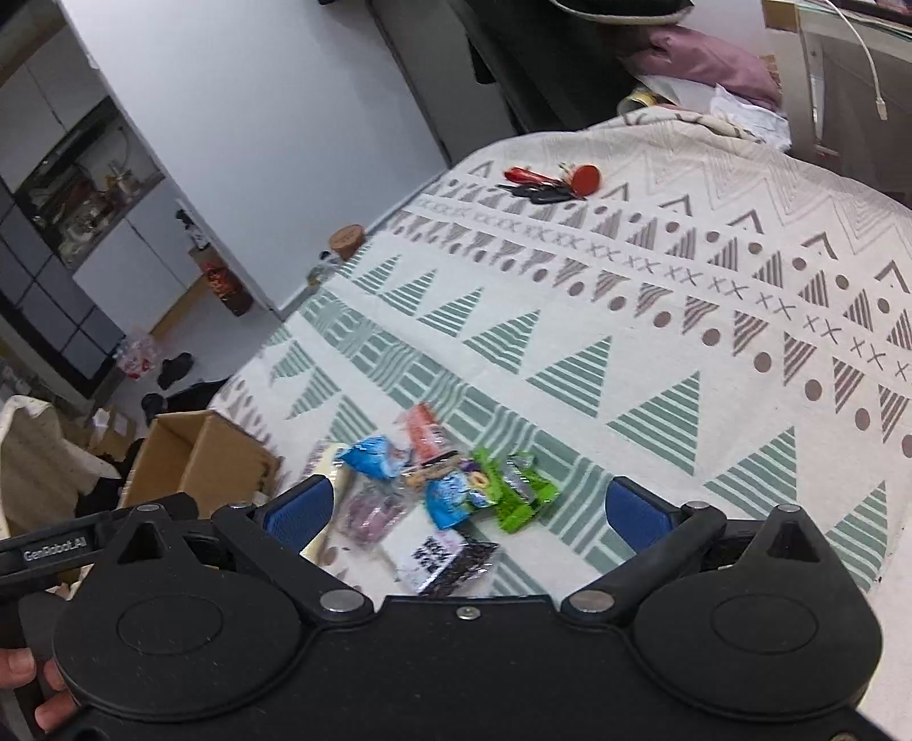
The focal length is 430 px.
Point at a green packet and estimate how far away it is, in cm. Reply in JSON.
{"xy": [520, 492], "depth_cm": 26.4}
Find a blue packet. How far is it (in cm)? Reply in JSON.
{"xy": [375, 456], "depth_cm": 34.0}
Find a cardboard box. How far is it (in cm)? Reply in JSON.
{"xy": [198, 454], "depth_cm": 32.4}
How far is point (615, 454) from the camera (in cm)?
27.6
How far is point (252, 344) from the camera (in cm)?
156.9
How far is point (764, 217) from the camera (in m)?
0.342
